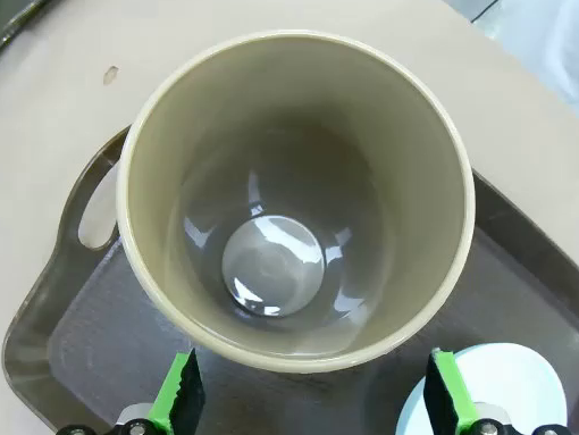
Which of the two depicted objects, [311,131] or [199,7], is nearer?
[311,131]

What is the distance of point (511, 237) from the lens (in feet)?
0.84

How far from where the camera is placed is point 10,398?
216 millimetres

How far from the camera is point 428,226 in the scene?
4.58 inches

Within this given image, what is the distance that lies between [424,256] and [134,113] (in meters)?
0.23

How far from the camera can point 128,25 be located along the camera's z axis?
0.937 ft

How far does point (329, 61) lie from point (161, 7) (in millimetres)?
245

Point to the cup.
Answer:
[294, 197]

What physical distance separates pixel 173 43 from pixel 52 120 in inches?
4.15

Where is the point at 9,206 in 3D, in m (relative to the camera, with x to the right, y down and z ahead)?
(-0.198, -0.011, 0.246)

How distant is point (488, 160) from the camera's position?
0.28 metres

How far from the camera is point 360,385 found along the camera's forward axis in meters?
0.24

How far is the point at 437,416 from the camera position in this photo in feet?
0.36

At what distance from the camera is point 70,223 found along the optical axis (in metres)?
0.22

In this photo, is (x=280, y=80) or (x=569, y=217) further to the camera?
(x=569, y=217)

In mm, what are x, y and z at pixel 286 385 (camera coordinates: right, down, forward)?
(-2, 100, 232)

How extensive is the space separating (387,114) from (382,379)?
0.18 metres

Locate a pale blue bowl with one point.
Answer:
[495,402]

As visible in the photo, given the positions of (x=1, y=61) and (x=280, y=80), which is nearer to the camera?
(x=280, y=80)
